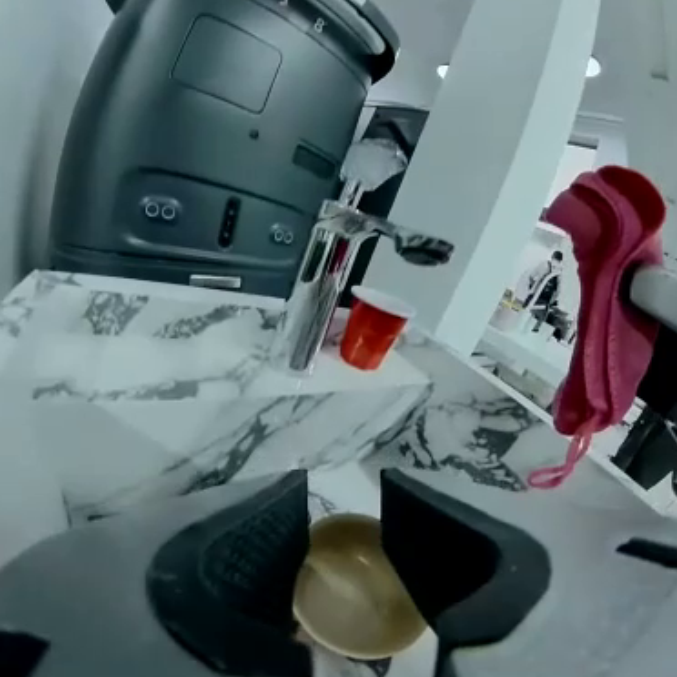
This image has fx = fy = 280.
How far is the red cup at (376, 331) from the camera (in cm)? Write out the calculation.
Real span ≈ 5.7 cm
Opposite edges: (346, 322), (398, 339)
Span in pixels = √((398 − 346)² + (339 − 322)²) = 55 px
Distance = focal length × real span / span in pixels = 280 × 5.7 / 55 = 29.0 cm
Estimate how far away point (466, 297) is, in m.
0.49
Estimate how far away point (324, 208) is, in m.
0.20
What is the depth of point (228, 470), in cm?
22.2
